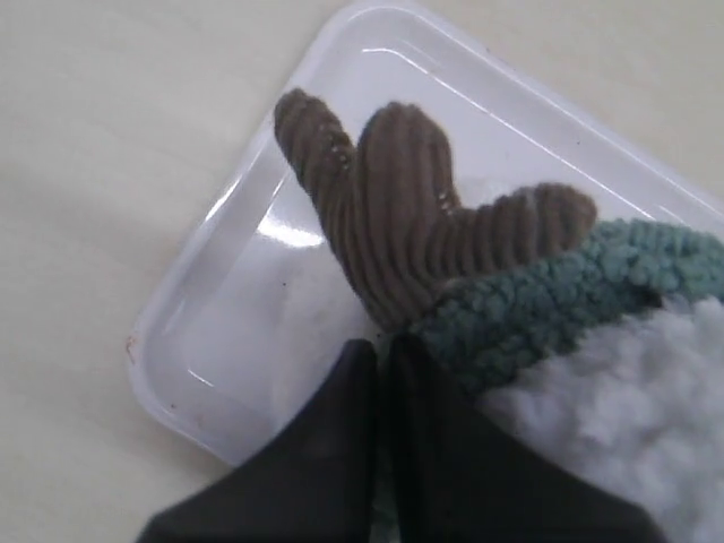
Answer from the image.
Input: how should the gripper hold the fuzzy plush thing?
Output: it's soft and squishy, so a gentle but secure grip on a thick part should work fine.
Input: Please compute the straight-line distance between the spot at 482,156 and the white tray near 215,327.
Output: 5.3 inches.
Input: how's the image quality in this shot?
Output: it's a bit soft and grainy, with the dark gripper fingers up close looking blurry.
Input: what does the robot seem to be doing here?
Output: it looks like the gripper is picking up a plush toy from a tray or setting it down there.
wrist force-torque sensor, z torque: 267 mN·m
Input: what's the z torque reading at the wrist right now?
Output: 267 mN·m
